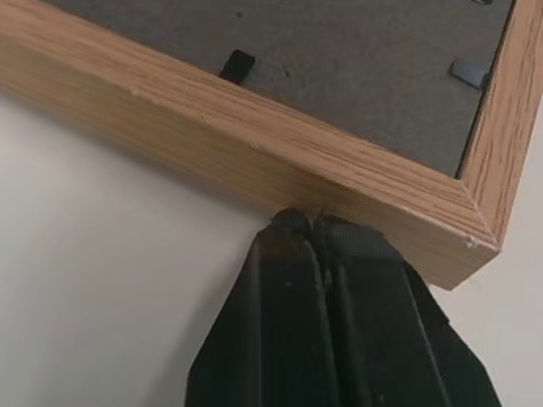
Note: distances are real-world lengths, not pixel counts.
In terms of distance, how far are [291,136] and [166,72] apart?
0.072 feet

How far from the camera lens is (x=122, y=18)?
10.1 centimetres

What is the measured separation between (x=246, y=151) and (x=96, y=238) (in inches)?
1.44

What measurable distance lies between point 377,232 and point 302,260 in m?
0.014

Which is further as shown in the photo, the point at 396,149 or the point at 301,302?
the point at 396,149

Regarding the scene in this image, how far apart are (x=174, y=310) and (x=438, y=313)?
0.165ft

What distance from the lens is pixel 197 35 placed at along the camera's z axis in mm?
102

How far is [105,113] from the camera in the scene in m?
0.101

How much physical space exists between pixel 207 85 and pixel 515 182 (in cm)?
5.1

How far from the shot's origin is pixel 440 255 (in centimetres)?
9.8

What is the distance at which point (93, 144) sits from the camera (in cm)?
11.8

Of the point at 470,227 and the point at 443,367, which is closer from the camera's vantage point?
the point at 443,367

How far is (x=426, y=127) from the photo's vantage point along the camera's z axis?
100 mm

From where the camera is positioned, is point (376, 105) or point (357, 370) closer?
point (357, 370)

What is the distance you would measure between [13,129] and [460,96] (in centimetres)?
8.3

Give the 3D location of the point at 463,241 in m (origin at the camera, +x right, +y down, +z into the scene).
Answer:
(0.028, 0.006, 0.092)

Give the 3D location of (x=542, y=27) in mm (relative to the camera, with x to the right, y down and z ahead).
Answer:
(50, -32, 112)

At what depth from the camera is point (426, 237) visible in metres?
0.095

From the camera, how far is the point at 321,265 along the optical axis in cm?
8.3

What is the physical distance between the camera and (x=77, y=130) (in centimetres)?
11.9

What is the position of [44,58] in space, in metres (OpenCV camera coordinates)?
(-0.035, -0.023, 0.095)
